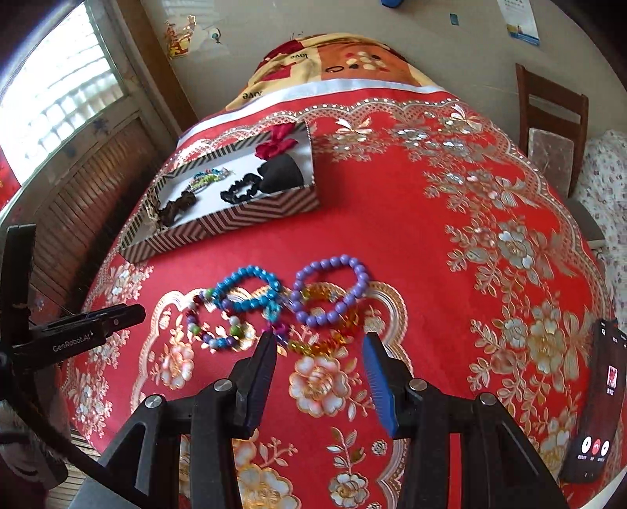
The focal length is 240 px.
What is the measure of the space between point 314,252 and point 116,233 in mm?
644

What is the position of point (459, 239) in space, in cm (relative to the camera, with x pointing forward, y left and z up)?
(20.7, -14.3, 3.8)

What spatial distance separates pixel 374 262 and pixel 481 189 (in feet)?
0.609

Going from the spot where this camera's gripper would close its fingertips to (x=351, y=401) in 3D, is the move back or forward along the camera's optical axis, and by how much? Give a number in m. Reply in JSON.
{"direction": "forward", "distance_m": 0.027}

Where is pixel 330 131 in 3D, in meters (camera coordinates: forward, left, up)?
(0.394, -0.029, 0.274)

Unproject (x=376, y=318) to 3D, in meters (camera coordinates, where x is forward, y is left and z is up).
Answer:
(0.187, -0.048, -0.033)

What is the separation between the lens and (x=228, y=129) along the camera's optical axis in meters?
0.470

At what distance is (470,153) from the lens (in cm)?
28.3

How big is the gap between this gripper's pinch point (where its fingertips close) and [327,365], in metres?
0.056

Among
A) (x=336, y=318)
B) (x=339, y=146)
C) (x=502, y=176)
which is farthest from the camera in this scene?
(x=339, y=146)

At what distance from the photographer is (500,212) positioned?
0.212 m

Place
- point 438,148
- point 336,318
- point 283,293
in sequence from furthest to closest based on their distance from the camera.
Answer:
point 438,148
point 283,293
point 336,318

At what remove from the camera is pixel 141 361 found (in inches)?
8.48

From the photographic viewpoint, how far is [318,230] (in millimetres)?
255

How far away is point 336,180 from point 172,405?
0.301 metres

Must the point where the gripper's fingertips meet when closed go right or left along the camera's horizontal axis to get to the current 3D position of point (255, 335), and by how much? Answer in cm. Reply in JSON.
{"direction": "left", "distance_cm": 5.4}

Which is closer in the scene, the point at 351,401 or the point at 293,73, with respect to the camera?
the point at 351,401

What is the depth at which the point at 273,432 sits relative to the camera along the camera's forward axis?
15.4cm

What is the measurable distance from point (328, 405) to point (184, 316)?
6.99 inches

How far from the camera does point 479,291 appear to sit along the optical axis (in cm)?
17.4

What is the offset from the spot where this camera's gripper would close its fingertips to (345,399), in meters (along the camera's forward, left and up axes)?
(0.029, -0.020, -0.052)

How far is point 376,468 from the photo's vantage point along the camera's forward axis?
123 millimetres

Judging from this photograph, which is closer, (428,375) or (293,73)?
(428,375)

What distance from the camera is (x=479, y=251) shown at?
19.4 centimetres

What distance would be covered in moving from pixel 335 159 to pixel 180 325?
12.08 inches

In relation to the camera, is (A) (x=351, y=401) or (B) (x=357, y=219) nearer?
(A) (x=351, y=401)

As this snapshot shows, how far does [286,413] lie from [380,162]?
322mm
